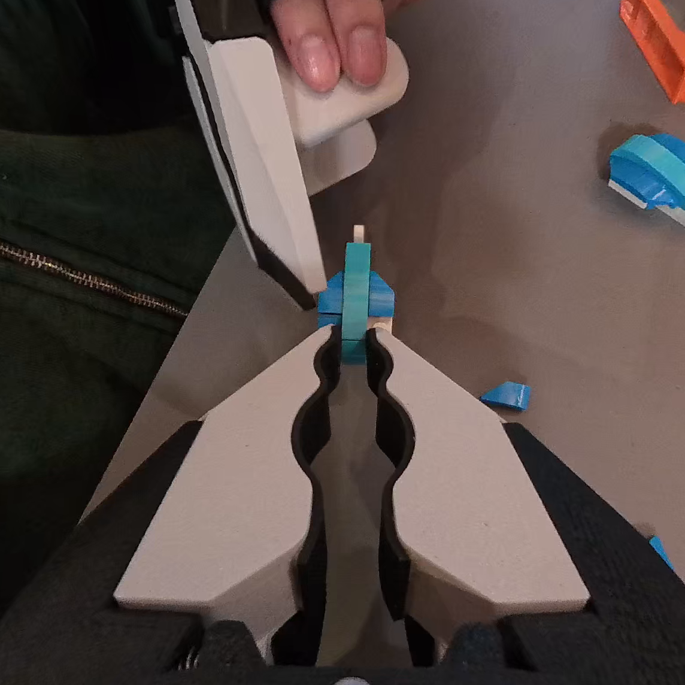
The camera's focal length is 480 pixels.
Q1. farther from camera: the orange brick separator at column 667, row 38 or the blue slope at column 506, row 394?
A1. the orange brick separator

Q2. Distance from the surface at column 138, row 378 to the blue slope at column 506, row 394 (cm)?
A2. 16.0 cm

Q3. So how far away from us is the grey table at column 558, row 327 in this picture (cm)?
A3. 16.9 cm

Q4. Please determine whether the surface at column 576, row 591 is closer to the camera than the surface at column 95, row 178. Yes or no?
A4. yes

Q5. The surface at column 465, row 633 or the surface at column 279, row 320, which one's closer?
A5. the surface at column 465, row 633

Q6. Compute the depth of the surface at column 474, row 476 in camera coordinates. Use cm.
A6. 8.2 cm

